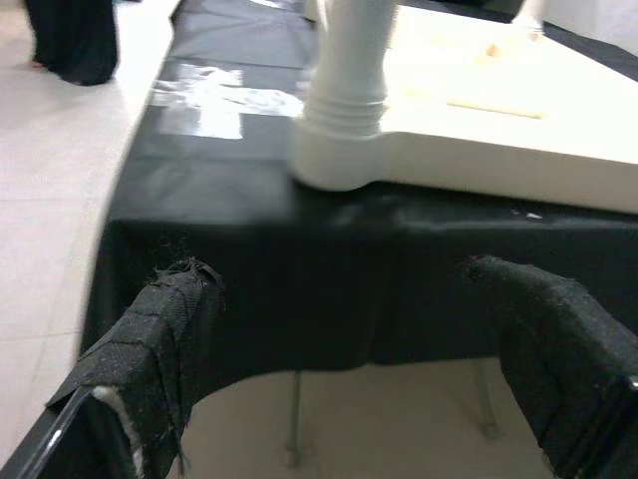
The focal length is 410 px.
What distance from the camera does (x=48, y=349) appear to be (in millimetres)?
870

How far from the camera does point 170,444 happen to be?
75 mm

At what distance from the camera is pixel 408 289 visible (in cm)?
23.7

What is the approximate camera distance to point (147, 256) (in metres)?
0.208

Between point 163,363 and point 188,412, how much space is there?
18mm

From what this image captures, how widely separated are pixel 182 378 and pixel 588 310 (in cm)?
7.5

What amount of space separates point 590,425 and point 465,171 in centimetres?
21.9

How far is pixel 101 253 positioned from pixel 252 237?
0.075 meters

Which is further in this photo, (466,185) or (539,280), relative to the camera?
(466,185)

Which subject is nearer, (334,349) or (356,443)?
(334,349)

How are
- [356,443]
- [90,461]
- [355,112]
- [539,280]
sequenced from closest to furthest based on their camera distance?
[90,461] < [539,280] < [355,112] < [356,443]

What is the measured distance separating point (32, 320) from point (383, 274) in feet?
3.261

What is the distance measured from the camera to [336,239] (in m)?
0.225

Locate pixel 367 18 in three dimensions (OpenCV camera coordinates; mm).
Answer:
(23, -112, 209)

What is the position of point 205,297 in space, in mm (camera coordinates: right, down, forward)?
(-26, 14, 91)

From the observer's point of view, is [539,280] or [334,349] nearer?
[539,280]

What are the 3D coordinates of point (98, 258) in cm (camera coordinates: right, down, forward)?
(-11.2, 1.2, 20.0)

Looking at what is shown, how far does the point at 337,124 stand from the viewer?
0.236 m

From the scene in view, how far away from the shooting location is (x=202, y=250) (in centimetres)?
21.0

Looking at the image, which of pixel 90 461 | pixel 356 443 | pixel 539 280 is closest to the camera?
pixel 90 461

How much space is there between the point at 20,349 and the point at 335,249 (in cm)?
94.7

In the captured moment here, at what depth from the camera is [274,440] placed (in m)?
0.775

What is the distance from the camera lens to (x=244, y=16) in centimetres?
55.4
